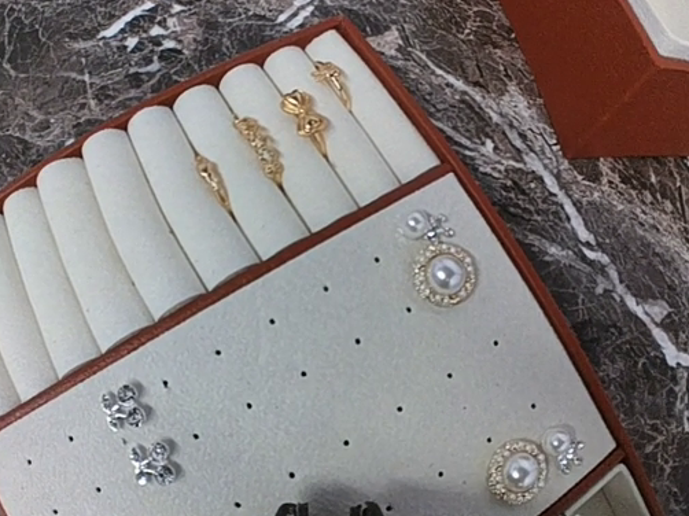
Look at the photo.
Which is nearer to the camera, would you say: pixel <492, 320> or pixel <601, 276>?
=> pixel <492, 320>
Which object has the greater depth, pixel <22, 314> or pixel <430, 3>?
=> pixel <430, 3>
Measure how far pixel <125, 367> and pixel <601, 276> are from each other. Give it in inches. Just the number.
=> 6
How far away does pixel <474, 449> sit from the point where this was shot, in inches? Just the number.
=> 4
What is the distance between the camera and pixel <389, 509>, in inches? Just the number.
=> 4
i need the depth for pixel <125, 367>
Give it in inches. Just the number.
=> 4
